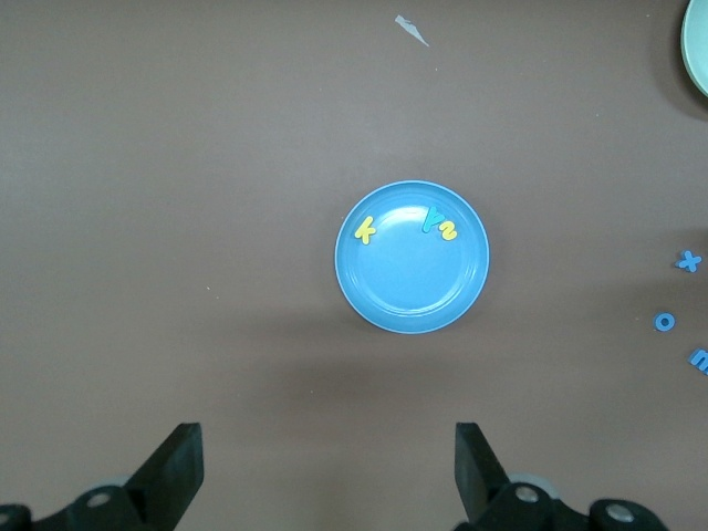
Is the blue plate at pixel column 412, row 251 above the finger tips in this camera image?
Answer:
Yes.
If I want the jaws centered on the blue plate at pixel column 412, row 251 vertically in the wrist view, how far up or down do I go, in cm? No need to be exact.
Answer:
Move 5 cm up.
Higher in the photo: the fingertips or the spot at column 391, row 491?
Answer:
In the photo, the fingertips appear higher than the spot at column 391, row 491.
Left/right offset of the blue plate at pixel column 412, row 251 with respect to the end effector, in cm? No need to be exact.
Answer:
For the blue plate at pixel column 412, row 251: 8 cm to the right.
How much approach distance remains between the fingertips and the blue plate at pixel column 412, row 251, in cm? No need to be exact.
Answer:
Approx. 40 cm.
